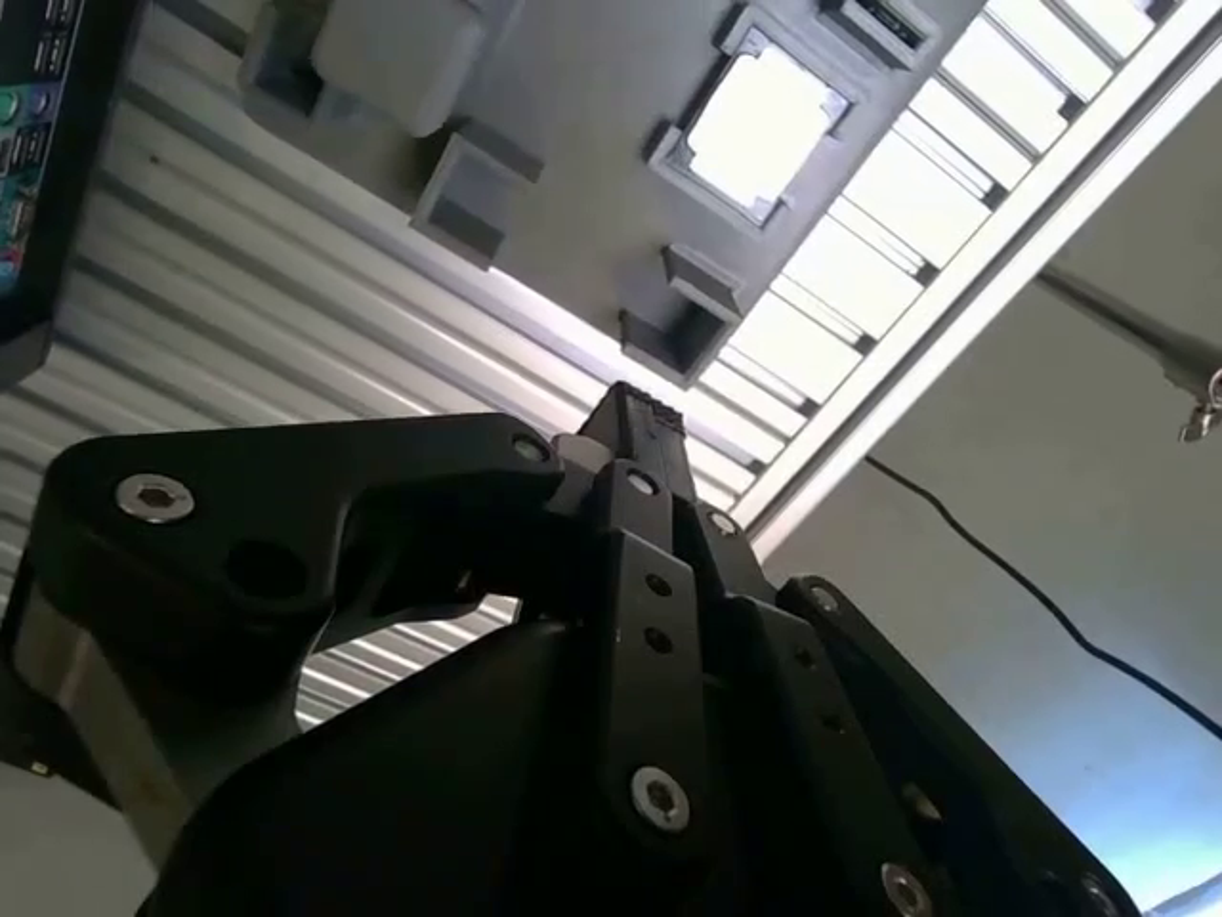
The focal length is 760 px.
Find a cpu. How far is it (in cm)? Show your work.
Location: (764, 117)
Edges: (712, 94), (802, 162)
Size in the image = √((802 - 712)² + (162 - 94)²) = 113 px
Actual size ≈ 4.2 cm
Distance from the camera = focal length · actual size / size in the image = 760 · 4.2 / 113 = 28.2 cm
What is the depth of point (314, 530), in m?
0.076
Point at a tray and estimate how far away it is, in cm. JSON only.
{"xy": [573, 94], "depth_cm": 28.7}
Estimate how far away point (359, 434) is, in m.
0.094
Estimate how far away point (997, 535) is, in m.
1.429
